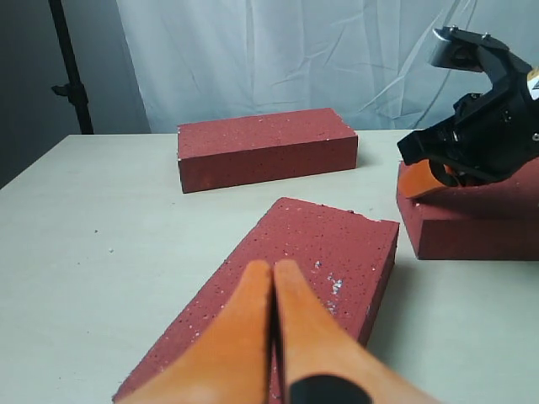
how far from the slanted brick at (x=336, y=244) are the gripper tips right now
243 millimeters
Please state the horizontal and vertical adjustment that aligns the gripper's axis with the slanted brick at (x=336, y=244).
57 millimeters to the right, 102 millimeters down
